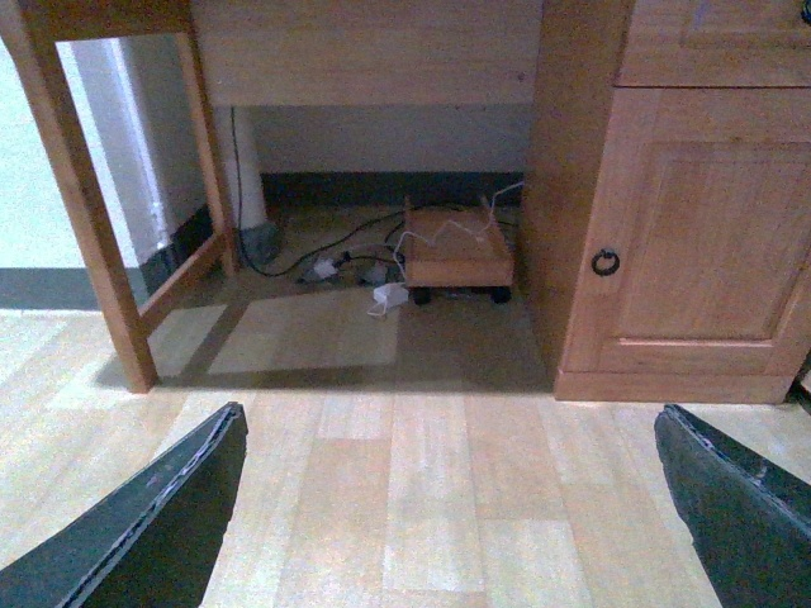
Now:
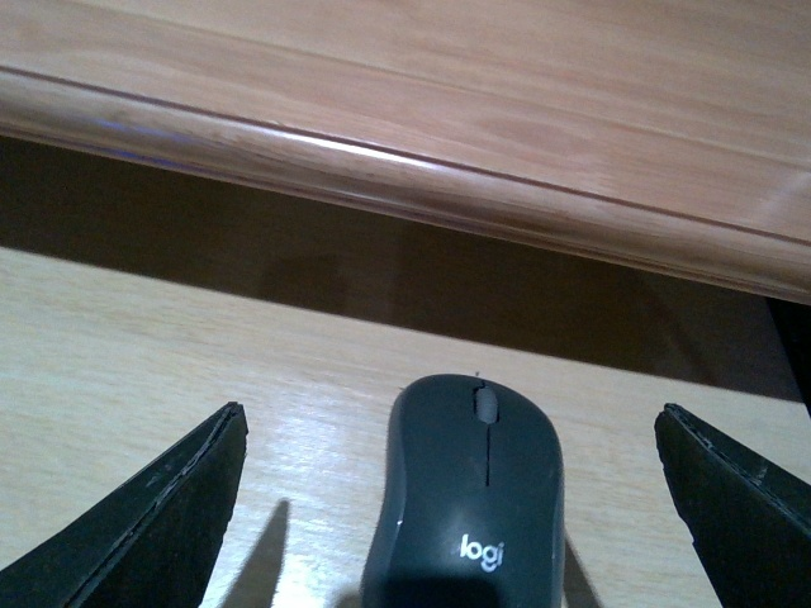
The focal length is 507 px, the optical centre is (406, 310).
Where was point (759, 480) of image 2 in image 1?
on the gripper
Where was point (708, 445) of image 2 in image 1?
on the gripper
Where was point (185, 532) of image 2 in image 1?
on the gripper
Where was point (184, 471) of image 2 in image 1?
on the gripper
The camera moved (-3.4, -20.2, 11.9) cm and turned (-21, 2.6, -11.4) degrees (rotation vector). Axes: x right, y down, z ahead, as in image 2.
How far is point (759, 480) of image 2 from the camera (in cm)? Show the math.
In image 1: it moves with the camera, so can't triangulate
Depth ≈ 7.7 cm
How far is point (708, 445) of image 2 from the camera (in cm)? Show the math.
In image 1: it moves with the camera, so can't triangulate
Depth ≈ 8.6 cm
